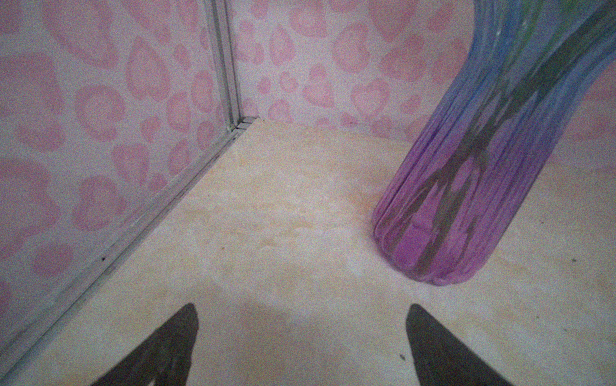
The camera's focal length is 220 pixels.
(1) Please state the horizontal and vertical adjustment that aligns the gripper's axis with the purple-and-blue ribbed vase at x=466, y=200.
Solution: 0.126m right; 0.011m up.
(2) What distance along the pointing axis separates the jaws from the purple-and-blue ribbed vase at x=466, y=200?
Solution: 0.078m.
